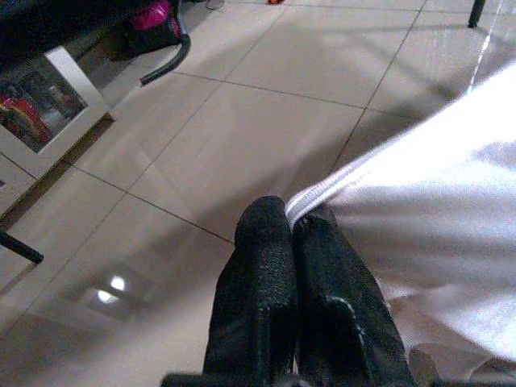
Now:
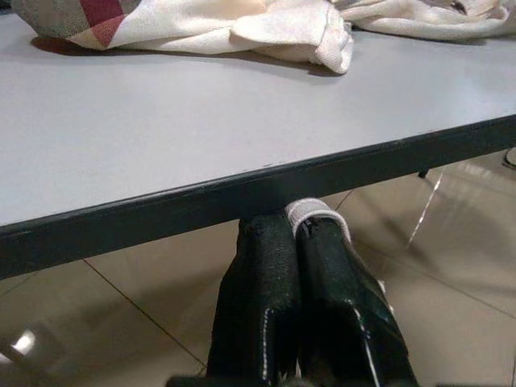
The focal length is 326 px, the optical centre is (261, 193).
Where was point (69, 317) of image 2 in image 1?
[146, 253]
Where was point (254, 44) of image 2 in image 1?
out of view
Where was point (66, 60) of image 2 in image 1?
out of view
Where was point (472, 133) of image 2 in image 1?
out of view
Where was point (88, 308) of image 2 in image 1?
[159, 242]
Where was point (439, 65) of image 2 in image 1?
out of view
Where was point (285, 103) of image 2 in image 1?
out of view
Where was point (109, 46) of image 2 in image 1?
out of view
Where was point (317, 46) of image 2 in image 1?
out of view
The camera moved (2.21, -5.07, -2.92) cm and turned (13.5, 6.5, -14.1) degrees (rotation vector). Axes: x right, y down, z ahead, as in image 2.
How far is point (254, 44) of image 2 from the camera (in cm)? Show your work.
Same point in image 1: out of view, so can't triangulate
Depth ≈ 16.4 cm
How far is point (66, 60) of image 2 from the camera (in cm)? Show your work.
Same point in image 1: out of view, so can't triangulate
Depth ≈ 17.2 cm
